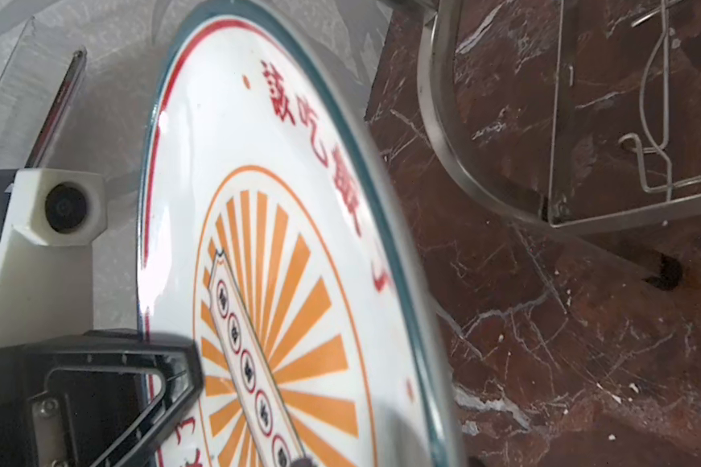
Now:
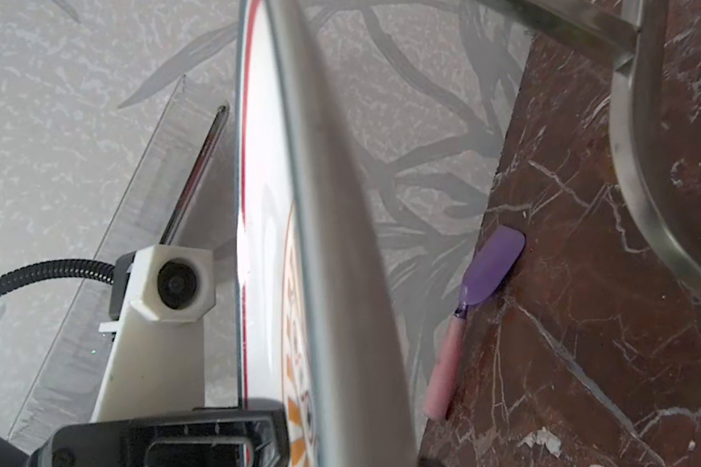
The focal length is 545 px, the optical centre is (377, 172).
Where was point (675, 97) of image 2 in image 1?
[505, 52]
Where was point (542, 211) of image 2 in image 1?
[400, 155]
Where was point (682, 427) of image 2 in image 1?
[495, 325]
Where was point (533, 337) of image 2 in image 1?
hidden
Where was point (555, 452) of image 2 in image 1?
hidden
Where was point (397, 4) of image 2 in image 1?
out of view
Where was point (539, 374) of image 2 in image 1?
hidden
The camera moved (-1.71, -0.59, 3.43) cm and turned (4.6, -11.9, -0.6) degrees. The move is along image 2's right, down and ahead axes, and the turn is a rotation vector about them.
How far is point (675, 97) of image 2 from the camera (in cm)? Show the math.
Match in image 1: (505, 52)
Lens distortion: small, but non-square pixels can throw off triangulation
Estimated depth: about 40.5 cm
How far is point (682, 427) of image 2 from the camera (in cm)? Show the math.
Match in image 1: (495, 325)
Lens distortion: small, but non-square pixels can throw off triangulation
Estimated depth: about 30.2 cm
